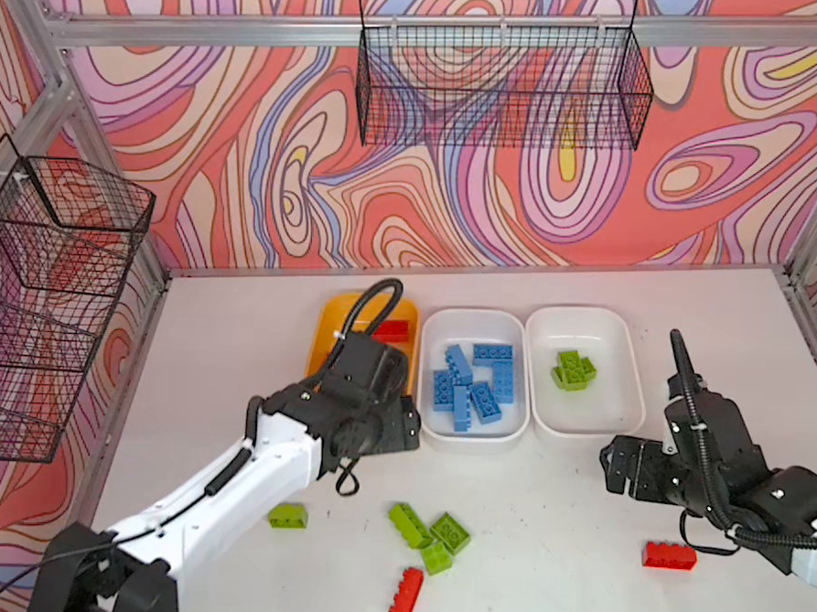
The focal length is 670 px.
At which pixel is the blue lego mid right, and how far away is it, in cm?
(483, 354), 108.8 cm
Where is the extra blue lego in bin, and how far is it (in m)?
(505, 373), 1.078 m
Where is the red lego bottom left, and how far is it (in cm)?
(407, 591), 84.5 cm
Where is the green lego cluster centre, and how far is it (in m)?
(439, 543), 0.890 m
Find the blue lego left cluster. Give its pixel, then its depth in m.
(443, 383), 1.051 m
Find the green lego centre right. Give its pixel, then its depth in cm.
(577, 381), 103.8 cm
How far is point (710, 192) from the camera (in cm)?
117.1
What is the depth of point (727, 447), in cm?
62.0
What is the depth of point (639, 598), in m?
0.864
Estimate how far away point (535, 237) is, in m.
1.248
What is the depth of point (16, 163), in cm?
82.4
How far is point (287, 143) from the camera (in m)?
1.093
